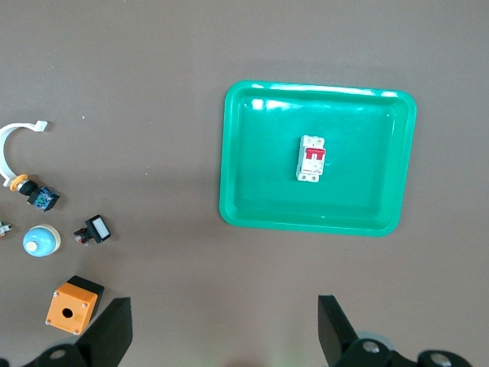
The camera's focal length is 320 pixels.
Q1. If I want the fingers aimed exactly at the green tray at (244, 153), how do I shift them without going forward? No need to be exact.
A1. Right by 0.01 m; up by 0.07 m

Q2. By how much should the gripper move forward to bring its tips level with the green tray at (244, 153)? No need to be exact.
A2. Roughly 0.44 m

